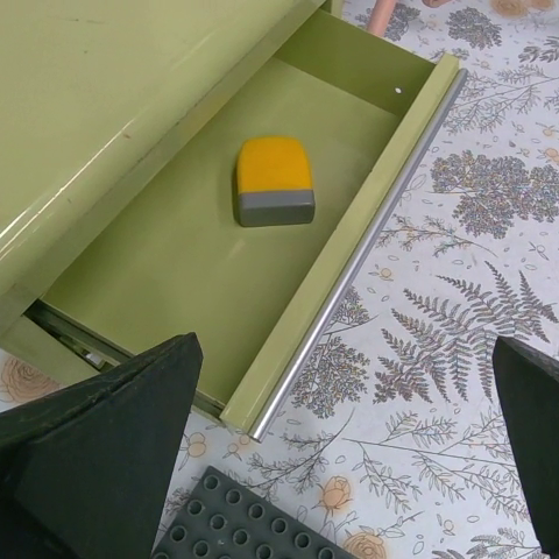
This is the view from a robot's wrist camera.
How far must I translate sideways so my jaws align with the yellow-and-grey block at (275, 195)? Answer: 0.041 m to the left
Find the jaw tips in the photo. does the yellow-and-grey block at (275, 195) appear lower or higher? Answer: higher
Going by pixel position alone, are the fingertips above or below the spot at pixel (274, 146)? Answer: below
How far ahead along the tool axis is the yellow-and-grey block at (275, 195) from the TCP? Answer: 0.141 m
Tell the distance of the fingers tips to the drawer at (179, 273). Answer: 0.160 m
